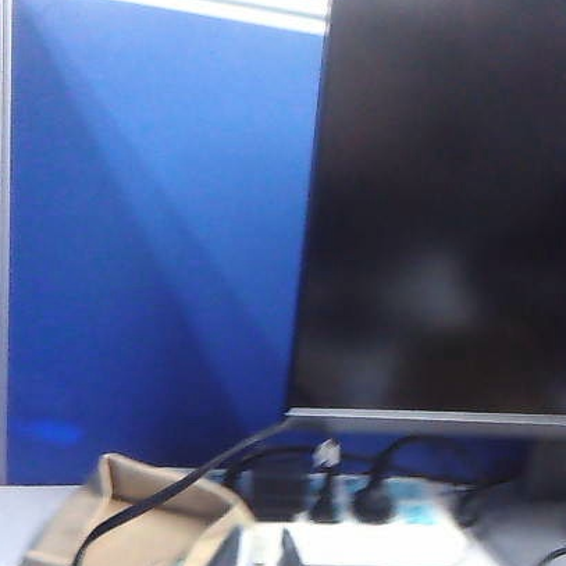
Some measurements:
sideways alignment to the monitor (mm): right 161
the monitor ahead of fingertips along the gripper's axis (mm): 361
